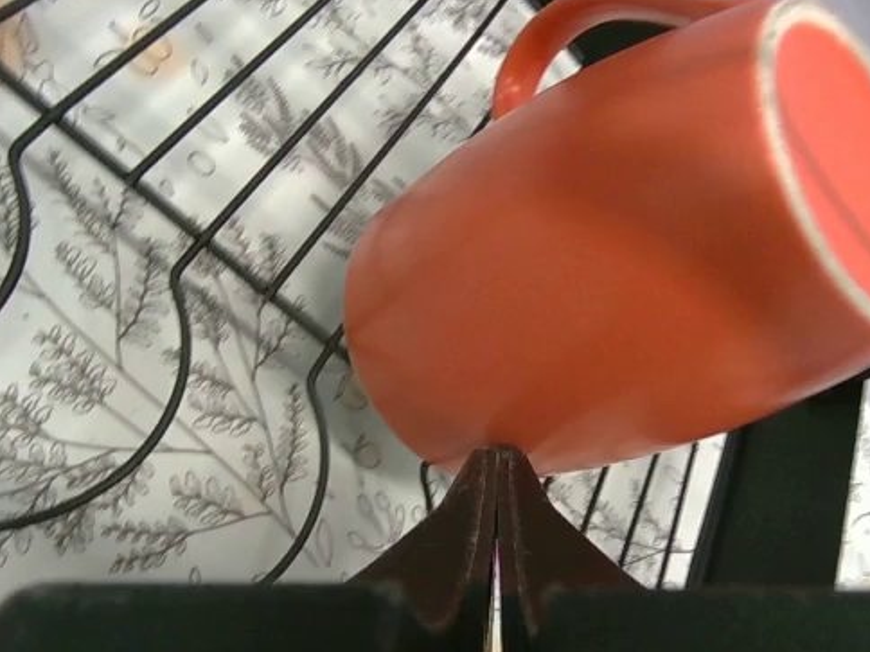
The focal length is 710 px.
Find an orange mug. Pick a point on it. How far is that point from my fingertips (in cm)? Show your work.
Where the fingertips would meet: at (497, 465), depth: about 14.9 cm
Orange mug: at (680, 239), depth: about 10.4 cm
Ahead = object depth - fingertip depth = 10.4 - 14.9 = -4.5 cm
Right of the fingertips: about 2.7 cm
Down from the fingertips: about -3.9 cm
Total distance = sqrt(ahead^2 + right^2 + down^2) = sqrt((-4.5)^2 + 2.7^2 + (-3.9)^2) = 6.5 cm
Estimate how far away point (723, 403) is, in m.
0.118
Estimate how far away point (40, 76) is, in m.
0.158
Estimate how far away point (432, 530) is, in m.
0.098
